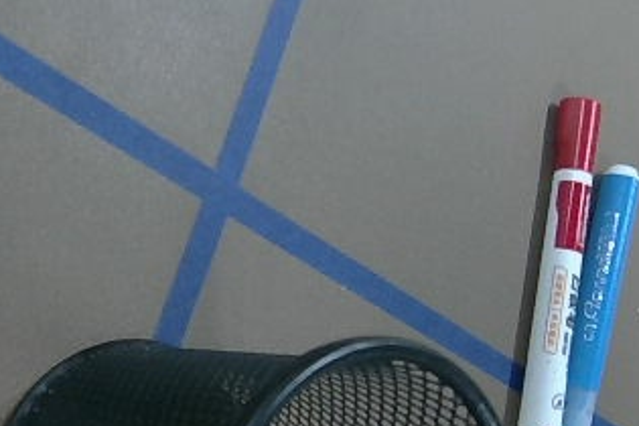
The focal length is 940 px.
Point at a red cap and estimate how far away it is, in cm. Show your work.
Pixel: (579, 110)
Endpoints: (572, 167), (580, 99)
Apparent size = √((580 - 572)² + (167 - 99)²) = 68 px
Real size ≈ 2.9 cm
Depth = focal length · real size / apparent size = 940 · 2.9 / 68 = 40.1 cm
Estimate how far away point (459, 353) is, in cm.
34.3
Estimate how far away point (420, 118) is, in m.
0.34
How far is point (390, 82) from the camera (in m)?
0.33
